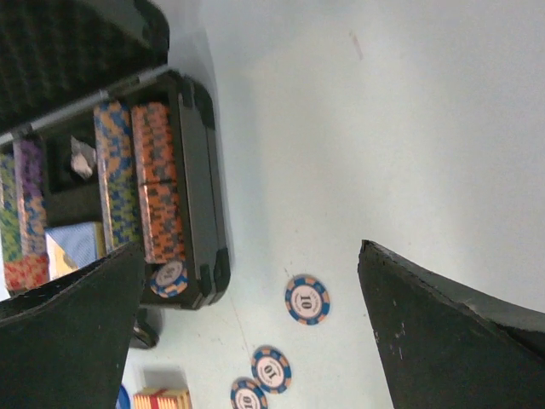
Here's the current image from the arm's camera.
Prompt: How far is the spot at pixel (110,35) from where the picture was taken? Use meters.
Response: approximately 0.29 meters

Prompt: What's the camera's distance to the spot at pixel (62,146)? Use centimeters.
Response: approximately 41 centimeters

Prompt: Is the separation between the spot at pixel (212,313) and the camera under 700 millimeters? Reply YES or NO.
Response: YES

